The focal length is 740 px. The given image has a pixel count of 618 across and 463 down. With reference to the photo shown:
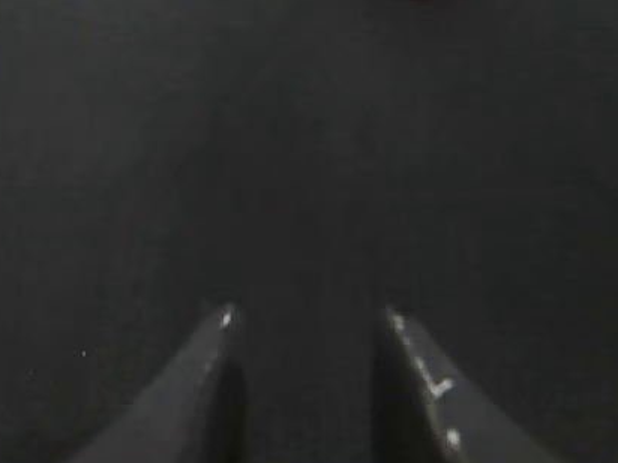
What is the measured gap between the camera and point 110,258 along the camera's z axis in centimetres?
34.3

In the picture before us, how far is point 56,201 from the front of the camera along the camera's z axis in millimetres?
364

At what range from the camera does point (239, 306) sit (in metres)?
0.327

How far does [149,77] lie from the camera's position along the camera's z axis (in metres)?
0.417

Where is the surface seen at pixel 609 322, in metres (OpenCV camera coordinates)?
(0.126, 0.038, 0.319)

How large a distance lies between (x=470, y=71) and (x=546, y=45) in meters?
0.051

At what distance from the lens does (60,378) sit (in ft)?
1.013

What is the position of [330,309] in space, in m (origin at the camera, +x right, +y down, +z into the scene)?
(0.009, 0.034, 0.325)

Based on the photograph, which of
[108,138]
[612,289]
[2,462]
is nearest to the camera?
[2,462]

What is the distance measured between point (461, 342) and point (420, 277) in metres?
0.034

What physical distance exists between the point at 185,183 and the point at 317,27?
140mm

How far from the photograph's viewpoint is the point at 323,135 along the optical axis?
1.269 feet

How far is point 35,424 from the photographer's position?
0.298m

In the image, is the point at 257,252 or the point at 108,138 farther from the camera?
the point at 108,138

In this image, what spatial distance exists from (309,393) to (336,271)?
5.8 cm

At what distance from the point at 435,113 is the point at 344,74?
5.8cm

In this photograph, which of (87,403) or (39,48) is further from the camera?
(39,48)

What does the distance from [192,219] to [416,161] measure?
116mm

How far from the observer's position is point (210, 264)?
340 mm

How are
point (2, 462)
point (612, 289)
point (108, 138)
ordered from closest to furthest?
point (2, 462)
point (612, 289)
point (108, 138)

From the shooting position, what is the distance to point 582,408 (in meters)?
0.298

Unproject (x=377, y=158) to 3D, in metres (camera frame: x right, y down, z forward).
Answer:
(0.035, -0.038, 0.376)

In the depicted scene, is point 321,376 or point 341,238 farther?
point 341,238
